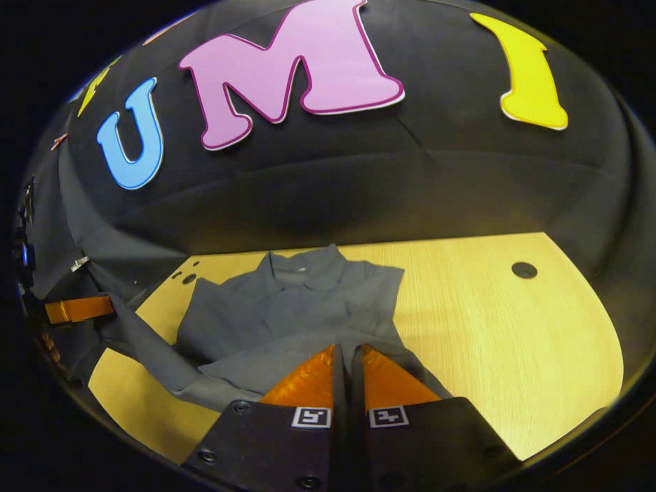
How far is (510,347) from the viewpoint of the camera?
0.617 ft

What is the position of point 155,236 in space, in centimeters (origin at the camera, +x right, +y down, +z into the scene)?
(-61.1, -4.3, 62.0)

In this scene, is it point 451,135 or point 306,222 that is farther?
point 306,222

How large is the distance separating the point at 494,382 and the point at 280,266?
0.48 meters

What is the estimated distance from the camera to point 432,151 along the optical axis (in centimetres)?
30.1

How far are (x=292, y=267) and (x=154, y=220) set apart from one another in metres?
0.49

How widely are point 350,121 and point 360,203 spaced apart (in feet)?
0.58

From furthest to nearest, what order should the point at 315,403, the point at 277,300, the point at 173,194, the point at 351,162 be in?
1. the point at 173,194
2. the point at 277,300
3. the point at 351,162
4. the point at 315,403

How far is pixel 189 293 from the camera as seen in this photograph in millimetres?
517

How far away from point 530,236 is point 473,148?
0.965 feet

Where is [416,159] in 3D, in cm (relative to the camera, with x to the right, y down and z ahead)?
(14.1, -16.0, 32.0)

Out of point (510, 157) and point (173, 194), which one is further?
point (173, 194)

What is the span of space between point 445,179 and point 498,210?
6.04 inches

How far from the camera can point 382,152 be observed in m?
0.32

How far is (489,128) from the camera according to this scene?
0.24 meters

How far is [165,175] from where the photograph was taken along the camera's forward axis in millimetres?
398

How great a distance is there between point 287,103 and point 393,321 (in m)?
0.40

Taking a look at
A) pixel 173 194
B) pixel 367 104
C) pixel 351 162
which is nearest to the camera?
pixel 367 104

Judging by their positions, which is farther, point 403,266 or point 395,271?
point 403,266

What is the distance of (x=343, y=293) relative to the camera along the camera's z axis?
0.37 metres

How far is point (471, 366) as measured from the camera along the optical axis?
192mm

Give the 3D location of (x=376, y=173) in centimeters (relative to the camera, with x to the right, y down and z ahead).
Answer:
(8.0, -13.9, 35.5)

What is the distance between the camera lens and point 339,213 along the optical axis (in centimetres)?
44.2
